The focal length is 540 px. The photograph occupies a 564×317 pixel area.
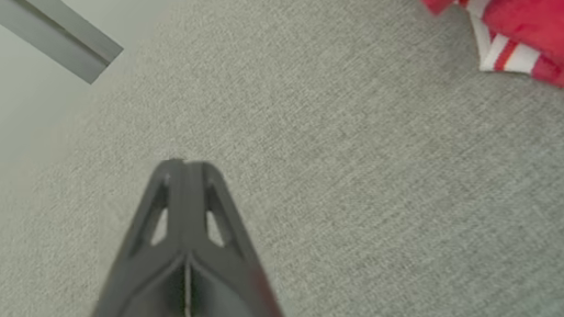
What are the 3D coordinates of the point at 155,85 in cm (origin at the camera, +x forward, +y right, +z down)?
(33.4, -7.9, -4.6)

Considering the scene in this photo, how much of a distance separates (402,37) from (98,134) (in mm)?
218

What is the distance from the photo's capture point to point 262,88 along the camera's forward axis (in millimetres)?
261

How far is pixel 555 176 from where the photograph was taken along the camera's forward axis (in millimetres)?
166

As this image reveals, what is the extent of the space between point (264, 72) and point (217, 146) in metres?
0.042

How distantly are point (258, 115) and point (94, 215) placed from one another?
0.119m

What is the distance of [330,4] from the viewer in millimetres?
261

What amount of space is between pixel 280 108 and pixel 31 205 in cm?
22.8

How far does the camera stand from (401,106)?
20.7 cm

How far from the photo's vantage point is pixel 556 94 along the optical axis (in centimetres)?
17.6

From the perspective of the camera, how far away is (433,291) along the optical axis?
0.171 m

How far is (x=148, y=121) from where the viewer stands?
1.037 ft

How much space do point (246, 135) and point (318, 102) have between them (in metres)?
0.038

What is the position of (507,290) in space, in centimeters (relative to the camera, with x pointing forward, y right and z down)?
(16.1, 5.8, 3.5)

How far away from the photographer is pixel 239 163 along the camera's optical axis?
0.245 meters

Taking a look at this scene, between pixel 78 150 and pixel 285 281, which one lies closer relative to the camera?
pixel 285 281

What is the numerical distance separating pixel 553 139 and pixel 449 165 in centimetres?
2.9

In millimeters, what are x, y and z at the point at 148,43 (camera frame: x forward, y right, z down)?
(383, -96, -84)

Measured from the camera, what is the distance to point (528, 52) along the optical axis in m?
0.180

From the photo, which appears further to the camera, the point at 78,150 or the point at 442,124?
the point at 78,150
